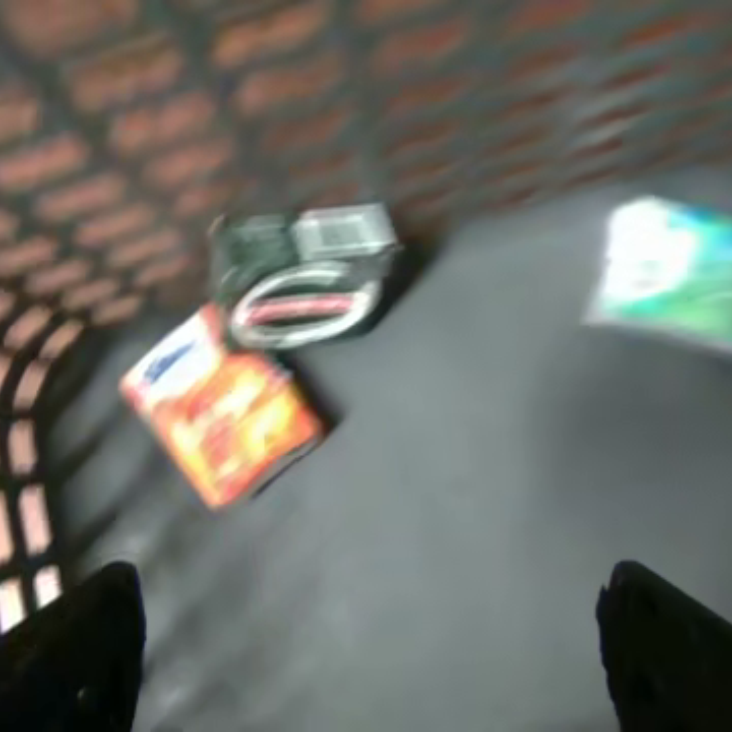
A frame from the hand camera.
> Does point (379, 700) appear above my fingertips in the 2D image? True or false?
False.
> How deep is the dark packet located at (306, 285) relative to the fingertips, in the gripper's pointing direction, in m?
0.177
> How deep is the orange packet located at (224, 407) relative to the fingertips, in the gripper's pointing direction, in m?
0.171
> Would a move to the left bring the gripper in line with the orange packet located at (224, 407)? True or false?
True.
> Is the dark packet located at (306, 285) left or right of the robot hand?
left
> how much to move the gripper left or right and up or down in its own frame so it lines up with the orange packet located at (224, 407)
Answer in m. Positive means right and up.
[-0.059, -0.065]
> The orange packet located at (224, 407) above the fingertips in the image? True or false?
True.
